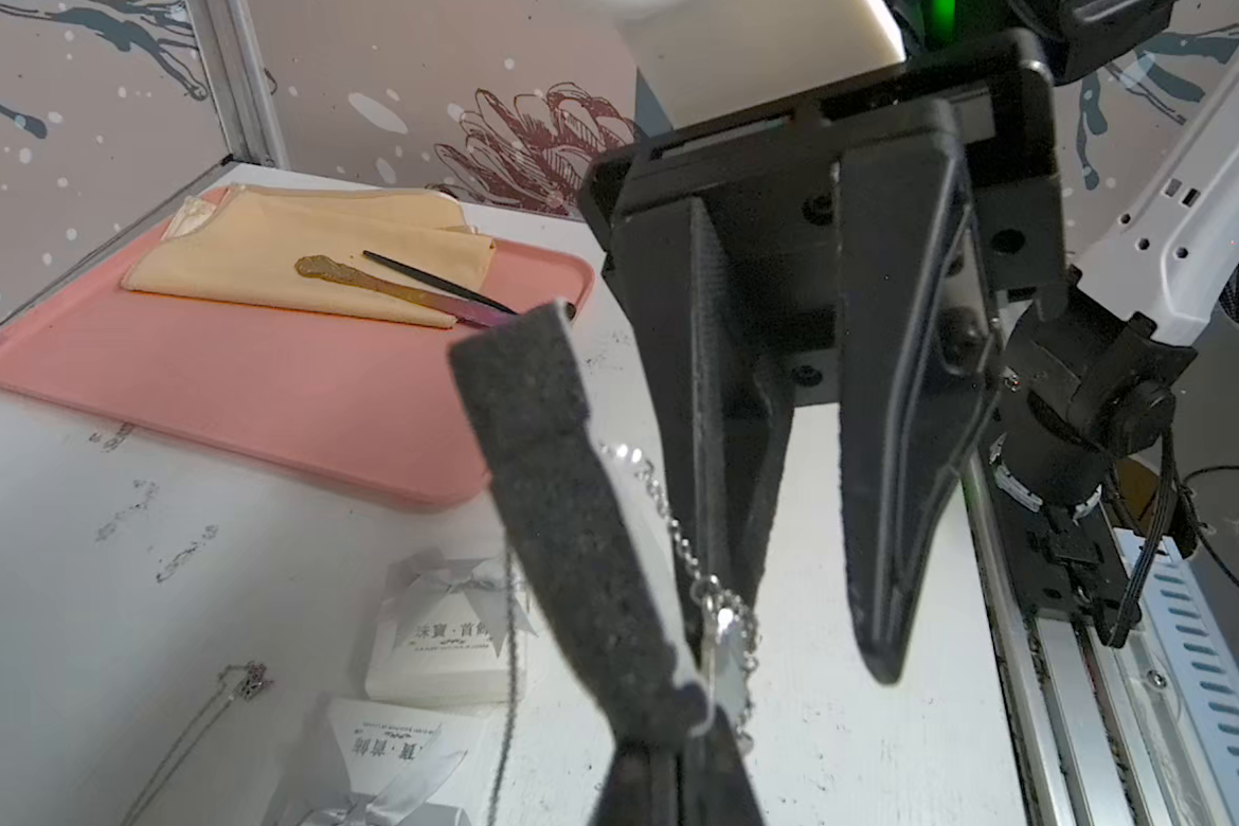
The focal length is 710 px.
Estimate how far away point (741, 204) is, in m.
0.146
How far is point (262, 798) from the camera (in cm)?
32.4
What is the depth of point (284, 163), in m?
0.821
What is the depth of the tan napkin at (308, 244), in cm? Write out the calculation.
Real size ≈ 28.0 cm
Opposite edges: (170, 228), (488, 266)
Size in the image = √((488 - 170)² + (266 - 228)²) = 320 px
Distance = focal length · real size / size in the image = 710 · 28.0 / 320 = 62.1 cm
